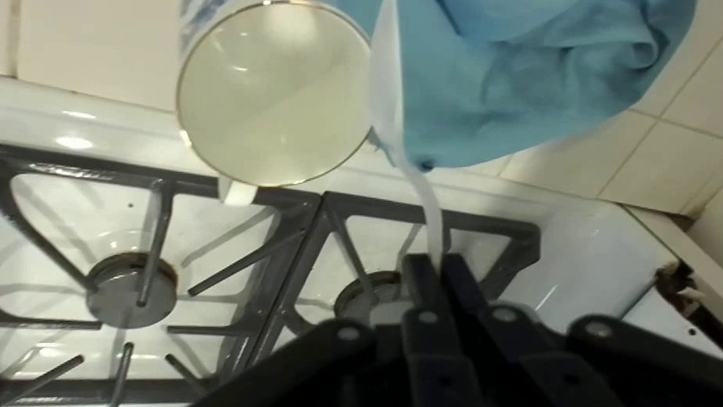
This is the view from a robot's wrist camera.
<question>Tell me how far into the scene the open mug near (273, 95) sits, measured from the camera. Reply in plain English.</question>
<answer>Estimated at 24.6 cm.</answer>
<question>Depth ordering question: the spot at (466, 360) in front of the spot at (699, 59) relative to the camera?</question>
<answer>yes</answer>
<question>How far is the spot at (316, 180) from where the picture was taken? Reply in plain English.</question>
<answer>I'd say 42.0 cm.</answer>
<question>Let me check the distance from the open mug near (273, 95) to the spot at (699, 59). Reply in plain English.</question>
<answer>35.9 cm or so.</answer>
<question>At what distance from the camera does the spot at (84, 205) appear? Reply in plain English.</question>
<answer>It's 40.5 cm away.</answer>
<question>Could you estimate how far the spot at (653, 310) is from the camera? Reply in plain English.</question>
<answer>I'd say 44.7 cm.</answer>
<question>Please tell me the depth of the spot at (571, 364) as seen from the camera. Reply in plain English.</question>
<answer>Maybe 10.3 cm.</answer>
